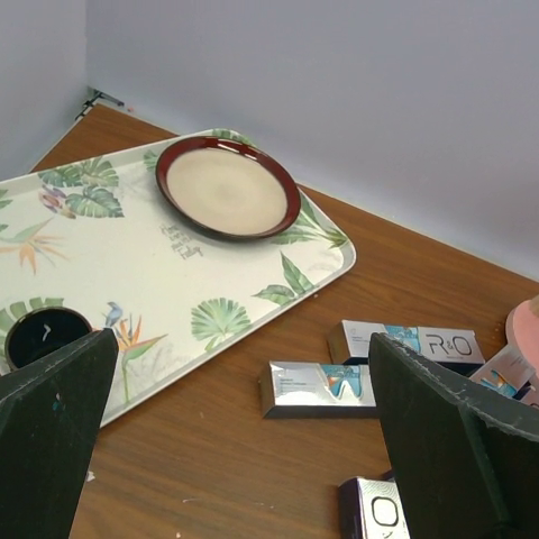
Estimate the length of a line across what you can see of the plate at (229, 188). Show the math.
Real size ≈ 20.2 cm
Edges: (157, 164), (299, 212)
Size in pixels = sqrt((299 - 157)^2 + (212 - 164)^2) = 150 px
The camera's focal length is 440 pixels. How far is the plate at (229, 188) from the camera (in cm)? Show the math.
Distance from the camera = focal length * real size / size in pixels = 440 * 20.2 / 150 = 59.3 cm
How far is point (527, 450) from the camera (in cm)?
6.3
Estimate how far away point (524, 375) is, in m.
0.539
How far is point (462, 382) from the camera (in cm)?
10.1
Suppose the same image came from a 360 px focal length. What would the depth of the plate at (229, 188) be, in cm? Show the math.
Distance from the camera = focal length * real size / size in pixels = 360 * 20.2 / 150 = 48.5 cm
